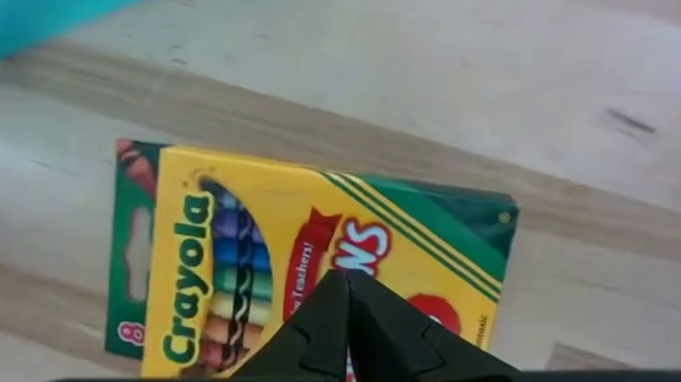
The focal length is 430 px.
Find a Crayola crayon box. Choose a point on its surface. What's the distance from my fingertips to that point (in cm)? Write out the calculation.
Where the fingertips would meet: at (355, 295), depth: about 10.9 cm
Crayola crayon box: at (265, 222), depth: about 11.2 cm
Forward = object depth - fingertip depth = 11.2 - 10.9 = 0.3 cm
Right of the fingertips: about -2.3 cm
Down from the fingertips: about -1.9 cm
Straight-line distance = sqrt(forward^2 + right^2 + down^2) = sqrt(0.3^2 + (-2.3)^2 + (-1.9)^2) = 3.0 cm
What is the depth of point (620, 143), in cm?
11.1
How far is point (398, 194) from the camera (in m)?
0.108
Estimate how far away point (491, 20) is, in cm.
11.2
